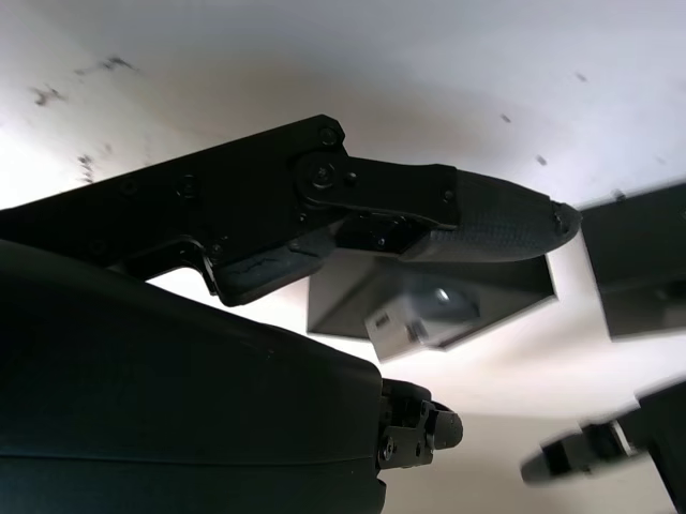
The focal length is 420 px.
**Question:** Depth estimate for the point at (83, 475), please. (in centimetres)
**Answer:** 4.9 centimetres

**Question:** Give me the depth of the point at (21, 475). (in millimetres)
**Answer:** 46 millimetres

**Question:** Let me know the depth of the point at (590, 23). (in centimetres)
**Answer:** 11.2 centimetres

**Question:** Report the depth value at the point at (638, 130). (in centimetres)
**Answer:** 14.4 centimetres

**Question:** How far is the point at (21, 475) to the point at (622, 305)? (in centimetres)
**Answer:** 19.9 centimetres

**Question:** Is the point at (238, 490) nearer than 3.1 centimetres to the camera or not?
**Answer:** no

